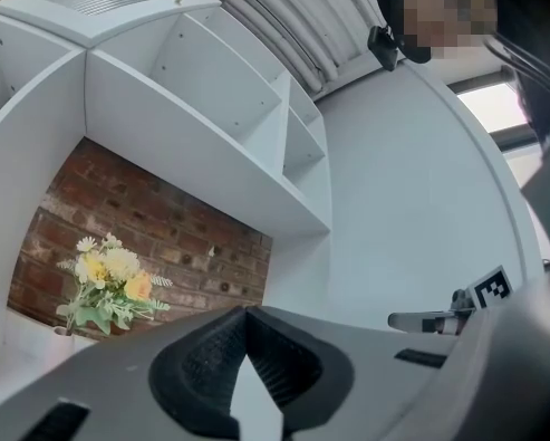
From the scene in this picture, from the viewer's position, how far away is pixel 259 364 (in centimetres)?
8.7

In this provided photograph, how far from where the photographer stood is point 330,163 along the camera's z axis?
108.0 cm

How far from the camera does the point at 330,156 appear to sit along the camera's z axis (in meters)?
1.101

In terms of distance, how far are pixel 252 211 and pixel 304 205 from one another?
148mm

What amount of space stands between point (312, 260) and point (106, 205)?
0.618 metres

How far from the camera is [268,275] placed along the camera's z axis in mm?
615

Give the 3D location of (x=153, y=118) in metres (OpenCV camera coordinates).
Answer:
(-0.193, -0.172, 0.205)

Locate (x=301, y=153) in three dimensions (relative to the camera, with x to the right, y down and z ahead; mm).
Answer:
(113, -268, 658)

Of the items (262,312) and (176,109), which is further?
(176,109)

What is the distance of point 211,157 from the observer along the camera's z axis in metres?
0.291

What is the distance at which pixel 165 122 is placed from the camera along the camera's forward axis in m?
0.214

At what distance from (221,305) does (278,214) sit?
1.225ft

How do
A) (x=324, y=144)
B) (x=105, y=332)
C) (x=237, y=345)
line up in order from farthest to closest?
(x=324, y=144), (x=105, y=332), (x=237, y=345)

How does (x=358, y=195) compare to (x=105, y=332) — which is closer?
(x=105, y=332)

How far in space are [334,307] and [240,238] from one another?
0.528m

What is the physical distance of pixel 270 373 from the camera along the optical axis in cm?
7.8

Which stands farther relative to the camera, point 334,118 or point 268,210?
point 334,118

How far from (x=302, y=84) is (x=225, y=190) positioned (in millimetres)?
1355

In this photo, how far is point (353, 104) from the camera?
3.790 ft

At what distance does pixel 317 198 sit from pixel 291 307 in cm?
38.0

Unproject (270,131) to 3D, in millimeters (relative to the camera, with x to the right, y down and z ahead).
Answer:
(-6, -243, 429)

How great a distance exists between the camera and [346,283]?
2.417 ft

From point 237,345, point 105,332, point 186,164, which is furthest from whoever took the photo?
point 186,164
